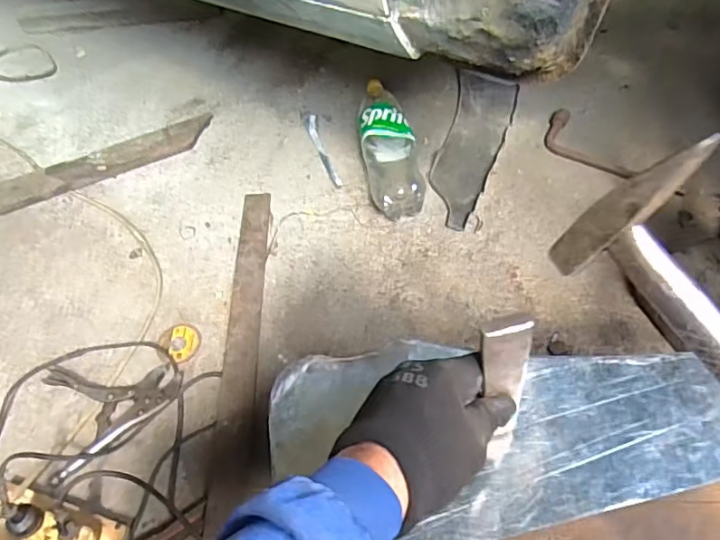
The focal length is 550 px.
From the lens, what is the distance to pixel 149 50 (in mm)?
1385

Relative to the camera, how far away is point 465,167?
3.462ft

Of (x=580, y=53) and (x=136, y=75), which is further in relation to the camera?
(x=136, y=75)

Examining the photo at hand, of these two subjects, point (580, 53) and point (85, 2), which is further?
point (85, 2)

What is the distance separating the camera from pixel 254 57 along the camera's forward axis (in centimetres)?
133.4

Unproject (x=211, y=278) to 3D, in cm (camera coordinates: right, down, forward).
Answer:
(-26.2, 1.5, 96.9)

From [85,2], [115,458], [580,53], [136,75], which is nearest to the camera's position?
[580,53]

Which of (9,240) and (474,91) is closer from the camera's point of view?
(9,240)

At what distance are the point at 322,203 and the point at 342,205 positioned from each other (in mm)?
39

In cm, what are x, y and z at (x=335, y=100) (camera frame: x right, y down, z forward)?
(-5.4, -37.2, 120.6)

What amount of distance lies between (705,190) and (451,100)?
516mm

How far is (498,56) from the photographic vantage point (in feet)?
1.755

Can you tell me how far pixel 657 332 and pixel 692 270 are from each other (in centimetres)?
11.2

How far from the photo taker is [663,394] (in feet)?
1.611

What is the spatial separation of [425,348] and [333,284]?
0.419 metres

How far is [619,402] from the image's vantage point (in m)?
0.492

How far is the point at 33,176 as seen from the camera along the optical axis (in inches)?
43.93

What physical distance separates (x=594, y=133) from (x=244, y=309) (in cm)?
75.9

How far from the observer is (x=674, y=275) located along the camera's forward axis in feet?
0.871

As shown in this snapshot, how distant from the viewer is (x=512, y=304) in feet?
2.908

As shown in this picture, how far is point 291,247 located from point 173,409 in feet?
1.100

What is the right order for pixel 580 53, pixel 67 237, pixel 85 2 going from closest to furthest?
pixel 580 53, pixel 67 237, pixel 85 2

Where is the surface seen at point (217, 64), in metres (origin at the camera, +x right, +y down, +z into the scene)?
(-0.344, -0.497, 1.332)
